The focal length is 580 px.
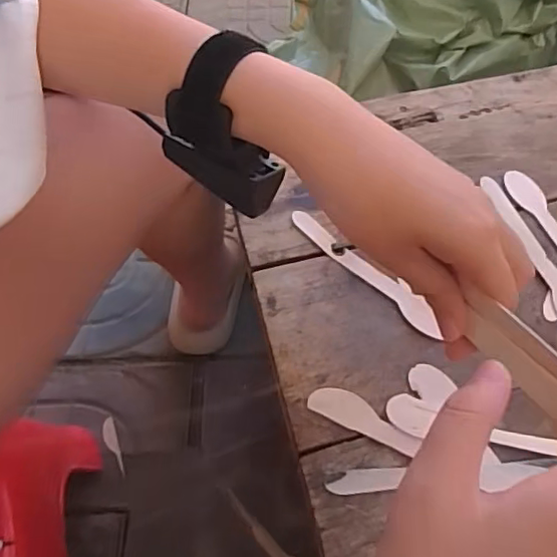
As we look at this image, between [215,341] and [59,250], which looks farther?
[215,341]

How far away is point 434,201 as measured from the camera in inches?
10.22

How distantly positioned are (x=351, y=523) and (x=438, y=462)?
17.4 cm

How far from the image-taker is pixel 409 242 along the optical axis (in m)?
0.267

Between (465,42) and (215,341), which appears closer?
(465,42)

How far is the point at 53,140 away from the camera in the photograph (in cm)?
41.6

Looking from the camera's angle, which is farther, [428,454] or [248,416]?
[248,416]

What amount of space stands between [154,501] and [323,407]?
0.448 meters

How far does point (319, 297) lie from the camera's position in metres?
0.432

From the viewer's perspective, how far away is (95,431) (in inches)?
30.94

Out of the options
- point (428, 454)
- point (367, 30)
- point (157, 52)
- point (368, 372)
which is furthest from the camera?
point (367, 30)

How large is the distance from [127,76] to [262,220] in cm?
18.5

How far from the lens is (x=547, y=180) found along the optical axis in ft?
1.614

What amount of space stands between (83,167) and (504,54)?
0.538m

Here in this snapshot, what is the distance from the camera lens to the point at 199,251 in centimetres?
65.2

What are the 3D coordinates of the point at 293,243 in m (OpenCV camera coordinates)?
(0.012, -0.030, 0.458)

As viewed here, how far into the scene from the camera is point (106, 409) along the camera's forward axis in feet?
2.650

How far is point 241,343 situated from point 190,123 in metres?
0.588

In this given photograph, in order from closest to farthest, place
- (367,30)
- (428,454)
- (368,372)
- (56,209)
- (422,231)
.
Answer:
(428,454)
(422,231)
(368,372)
(56,209)
(367,30)

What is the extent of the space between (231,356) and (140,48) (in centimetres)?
59.2

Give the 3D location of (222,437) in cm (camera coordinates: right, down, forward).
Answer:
(-7.1, 19.9, 79.5)

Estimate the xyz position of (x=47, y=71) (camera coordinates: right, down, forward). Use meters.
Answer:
(-0.126, -0.113, 0.307)

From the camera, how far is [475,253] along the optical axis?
26.1 cm
